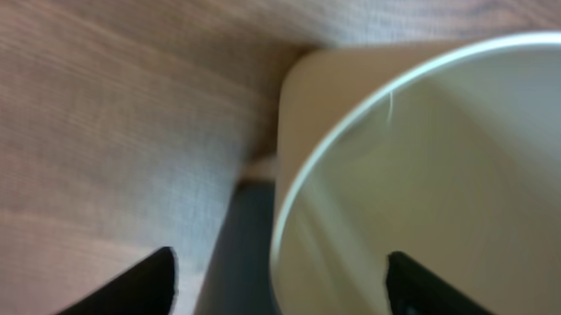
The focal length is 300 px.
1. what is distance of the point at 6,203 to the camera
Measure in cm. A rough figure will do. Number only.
24
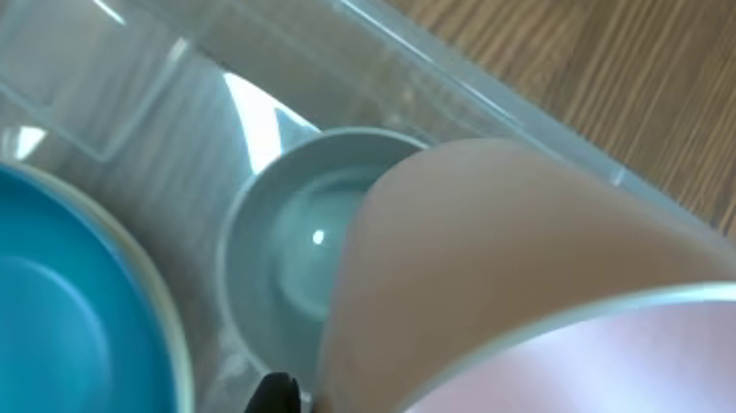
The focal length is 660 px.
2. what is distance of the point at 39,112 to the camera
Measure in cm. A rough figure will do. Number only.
28
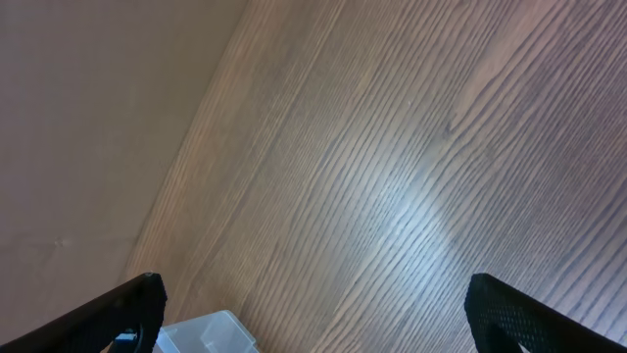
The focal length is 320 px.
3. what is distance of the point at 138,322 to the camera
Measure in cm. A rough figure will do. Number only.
8
